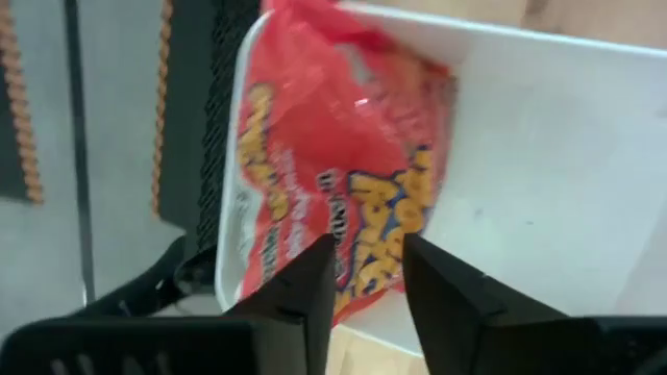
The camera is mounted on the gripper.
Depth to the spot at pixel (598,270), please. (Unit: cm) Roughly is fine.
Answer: 17 cm
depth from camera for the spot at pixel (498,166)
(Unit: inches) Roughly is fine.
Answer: 7 in
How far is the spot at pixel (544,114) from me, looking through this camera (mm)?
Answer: 156 mm
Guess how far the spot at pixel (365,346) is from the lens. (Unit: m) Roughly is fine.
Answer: 0.22 m
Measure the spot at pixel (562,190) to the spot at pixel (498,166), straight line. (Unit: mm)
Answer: 31 mm
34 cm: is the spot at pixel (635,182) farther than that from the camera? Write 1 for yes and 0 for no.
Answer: 0
